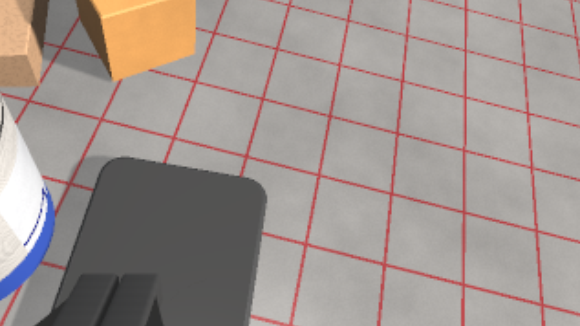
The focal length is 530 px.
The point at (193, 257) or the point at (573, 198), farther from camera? The point at (573, 198).
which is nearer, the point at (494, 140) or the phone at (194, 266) The phone at (194, 266).
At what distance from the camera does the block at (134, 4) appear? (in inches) 8.7 inches.
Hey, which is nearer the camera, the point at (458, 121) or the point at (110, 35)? The point at (110, 35).
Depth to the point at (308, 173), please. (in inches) 9.7 inches.
